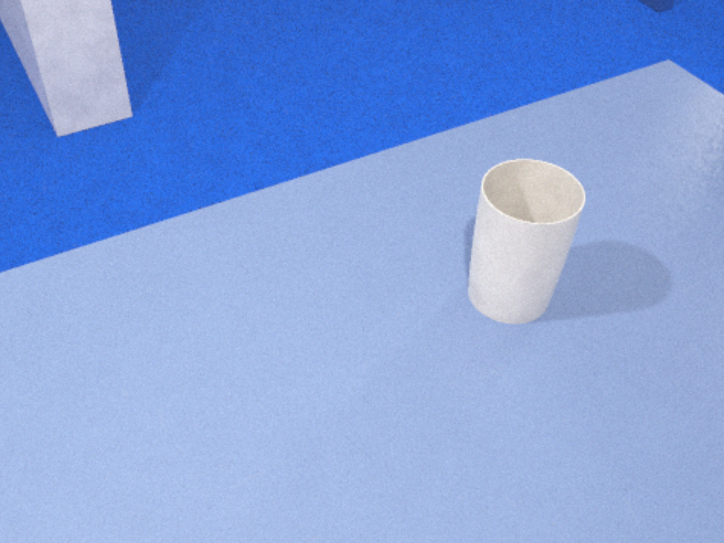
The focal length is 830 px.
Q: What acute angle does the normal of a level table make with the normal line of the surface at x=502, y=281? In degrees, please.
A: 87
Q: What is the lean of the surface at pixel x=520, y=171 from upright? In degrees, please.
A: 0
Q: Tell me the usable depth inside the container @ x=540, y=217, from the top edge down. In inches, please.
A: 3.8
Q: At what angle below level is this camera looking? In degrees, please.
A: 45
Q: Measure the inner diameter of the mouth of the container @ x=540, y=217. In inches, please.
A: 2.5
